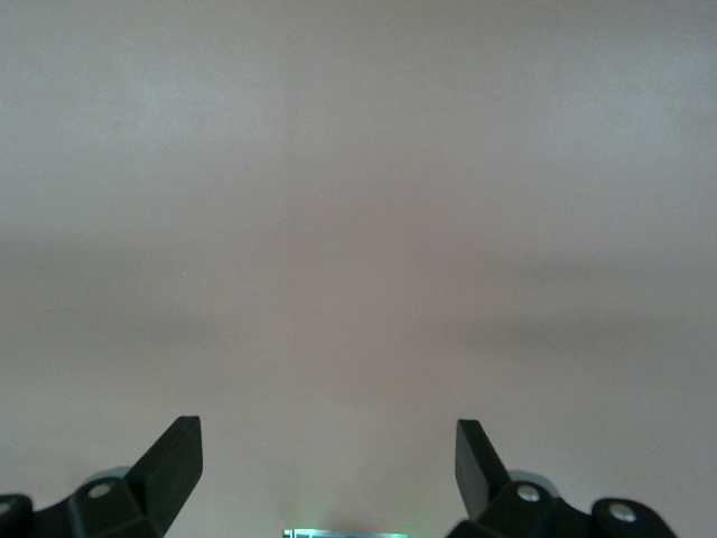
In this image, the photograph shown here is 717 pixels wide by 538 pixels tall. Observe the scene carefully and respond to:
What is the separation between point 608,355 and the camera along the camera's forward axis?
58.0 cm

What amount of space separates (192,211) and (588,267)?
0.514 metres

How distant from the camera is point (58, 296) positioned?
59.2 centimetres

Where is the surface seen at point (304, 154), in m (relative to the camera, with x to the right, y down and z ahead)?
(-0.070, -0.144, 0.533)

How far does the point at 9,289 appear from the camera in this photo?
59.2 cm

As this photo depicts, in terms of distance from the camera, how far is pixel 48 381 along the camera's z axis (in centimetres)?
62.5

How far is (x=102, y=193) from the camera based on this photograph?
556mm

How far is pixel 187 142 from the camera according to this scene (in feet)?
1.758

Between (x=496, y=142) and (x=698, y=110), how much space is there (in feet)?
0.770

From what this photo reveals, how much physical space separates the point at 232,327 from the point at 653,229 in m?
0.561

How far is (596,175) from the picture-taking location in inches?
20.69

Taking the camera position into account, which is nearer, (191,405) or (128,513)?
(128,513)

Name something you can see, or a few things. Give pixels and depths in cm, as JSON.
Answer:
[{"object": "bare table", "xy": [359, 224], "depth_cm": 55.2}]

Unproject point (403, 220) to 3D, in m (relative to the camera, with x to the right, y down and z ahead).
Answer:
(0.054, -0.064, 0.548)

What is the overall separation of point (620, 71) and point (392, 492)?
63.6cm

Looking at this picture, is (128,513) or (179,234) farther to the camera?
(179,234)

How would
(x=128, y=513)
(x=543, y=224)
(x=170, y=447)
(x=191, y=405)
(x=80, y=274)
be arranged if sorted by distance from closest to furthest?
(x=128, y=513), (x=170, y=447), (x=543, y=224), (x=80, y=274), (x=191, y=405)

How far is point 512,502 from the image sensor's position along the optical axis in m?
0.101
